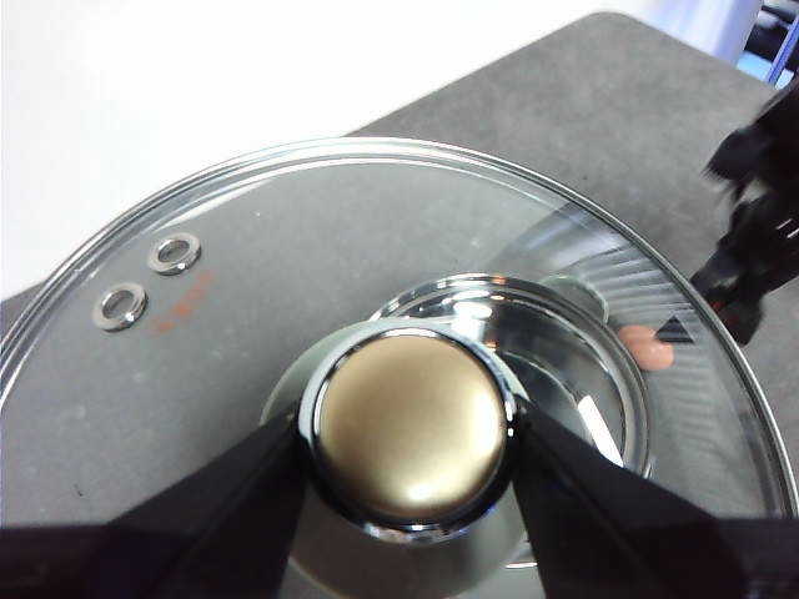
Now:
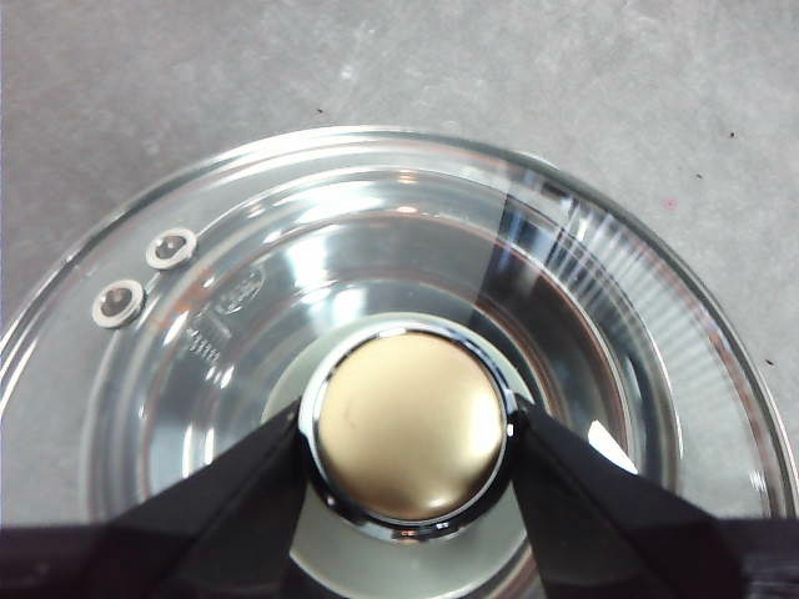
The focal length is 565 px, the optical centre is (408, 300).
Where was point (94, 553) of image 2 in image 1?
on the gripper
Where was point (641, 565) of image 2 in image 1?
on the gripper
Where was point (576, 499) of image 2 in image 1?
on the gripper
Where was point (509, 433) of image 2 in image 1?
moved
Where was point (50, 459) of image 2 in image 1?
hidden
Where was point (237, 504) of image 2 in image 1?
on the gripper
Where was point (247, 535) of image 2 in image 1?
on the gripper
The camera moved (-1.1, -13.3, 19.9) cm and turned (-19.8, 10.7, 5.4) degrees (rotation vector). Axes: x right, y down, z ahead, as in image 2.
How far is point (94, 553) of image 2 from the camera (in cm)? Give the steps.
Match in image 1: it moves with the camera, so can't triangulate
Estimated depth ≈ 5.4 cm
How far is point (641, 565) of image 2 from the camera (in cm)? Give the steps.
Match in image 1: it moves with the camera, so can't triangulate
Estimated depth ≈ 7.0 cm
